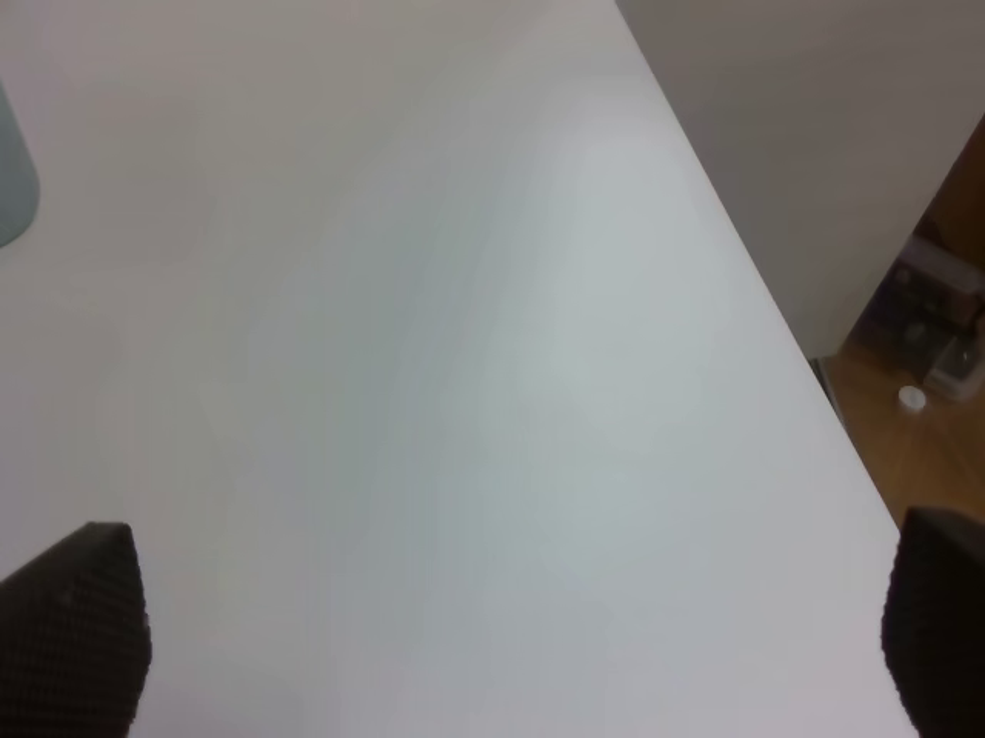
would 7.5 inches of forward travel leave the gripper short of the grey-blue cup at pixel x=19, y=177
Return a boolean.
true
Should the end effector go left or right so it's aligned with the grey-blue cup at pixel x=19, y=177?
That's left.
